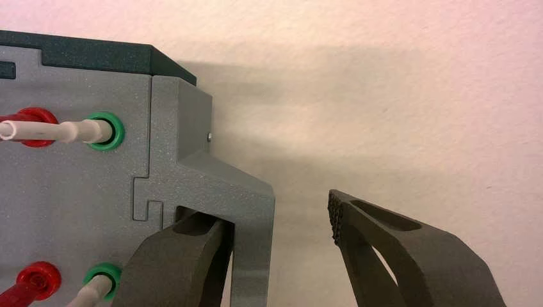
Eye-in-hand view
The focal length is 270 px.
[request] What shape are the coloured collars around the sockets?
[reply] Round, like rings
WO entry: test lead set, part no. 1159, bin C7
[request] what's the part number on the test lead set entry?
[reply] 1159
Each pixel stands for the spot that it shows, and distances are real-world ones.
[request] Please estimate how far point 236,148 lies from point 513,67.
[reply] 20.2 centimetres
[request] Which sits closer to the camera, the point at 251,244 or point 408,192, in this frame?
[reply] The point at 251,244
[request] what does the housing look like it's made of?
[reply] It looks like textured hard plastic.
[request] How far is it from point 221,18 over to the point at 251,244?
[reply] 14.6 centimetres
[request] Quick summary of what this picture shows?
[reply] A close-up of a grey device with red and green ringed sockets holding plugs, next to dark gripper fingers over a pale surface.
